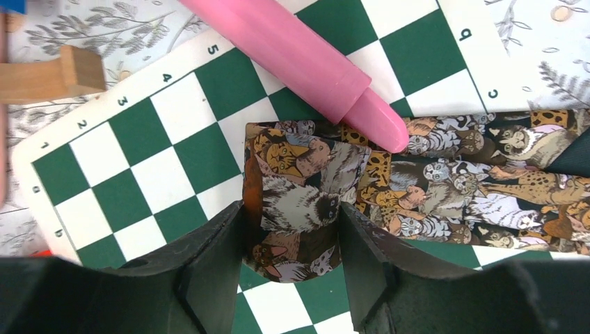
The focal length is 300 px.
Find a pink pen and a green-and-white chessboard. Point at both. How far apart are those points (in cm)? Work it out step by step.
Pink pen: pixel (261, 27), depth ≈ 15.3 cm
Green-and-white chessboard: pixel (129, 168), depth ≈ 21.0 cm
Gap in the image plane ≈ 12.3 cm
Depth gap = 21.0 - 15.3 = 5.7 cm
Total distance = sqrt(gap in the image plane^2 + depth gap^2) = sqrt(12.3^2 + 5.7^2) = 13.6 cm
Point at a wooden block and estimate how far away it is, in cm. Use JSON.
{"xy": [68, 76], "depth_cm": 18.5}
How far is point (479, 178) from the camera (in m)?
0.160
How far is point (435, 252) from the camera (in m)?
0.181
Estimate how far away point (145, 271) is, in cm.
6.2
